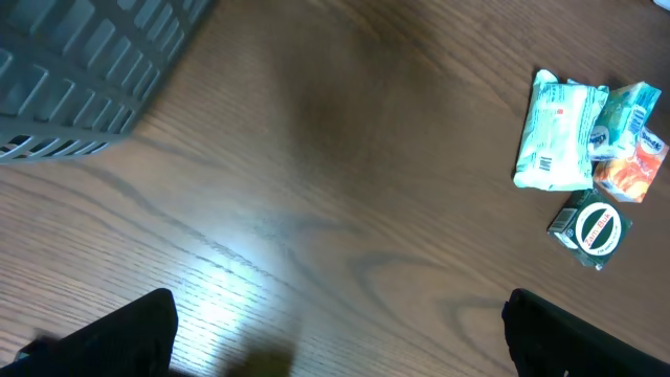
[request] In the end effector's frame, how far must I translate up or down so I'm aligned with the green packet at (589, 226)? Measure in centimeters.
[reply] down by 12
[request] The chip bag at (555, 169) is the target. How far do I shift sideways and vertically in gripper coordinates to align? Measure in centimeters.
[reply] right by 22 and down by 6
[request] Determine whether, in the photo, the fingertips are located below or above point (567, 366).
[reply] above
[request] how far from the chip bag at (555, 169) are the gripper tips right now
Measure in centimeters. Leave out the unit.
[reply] 34
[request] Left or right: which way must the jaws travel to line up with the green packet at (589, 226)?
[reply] right
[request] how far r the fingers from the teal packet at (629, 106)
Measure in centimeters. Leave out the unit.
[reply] 39
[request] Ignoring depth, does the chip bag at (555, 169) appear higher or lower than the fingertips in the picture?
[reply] higher
